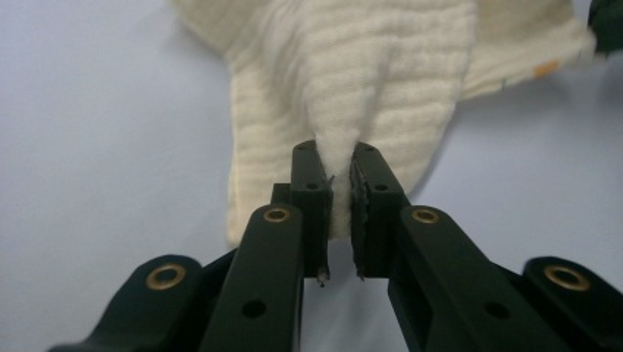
the cloth @ column 368, row 81 vs the point at column 387, row 220 depth delta - 1.0 inches
the point at column 498, row 151 depth value - 5.5 inches
the point at column 47, row 316 distance to camera - 4.0 inches
closest to lens, the point at column 262, row 166 or the point at column 162, row 24 - the point at column 262, row 166
range offset the point at column 188, row 94 behind the point at column 337, row 311 - 1.5 inches
the cloth @ column 368, row 81 to the point at column 337, row 311 straight line - 3.0 inches
estimated 3D distance, the point at column 498, row 151 to the point at column 387, row 220 - 3.6 inches
